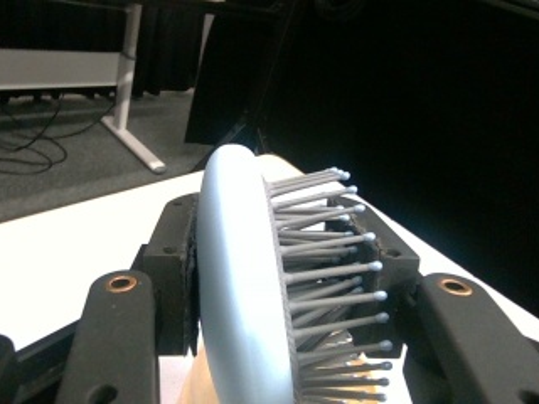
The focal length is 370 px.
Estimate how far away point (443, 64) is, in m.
1.07
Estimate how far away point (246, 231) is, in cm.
7.5
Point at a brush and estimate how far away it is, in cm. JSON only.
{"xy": [302, 265], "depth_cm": 8.9}
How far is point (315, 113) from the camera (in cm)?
141.0
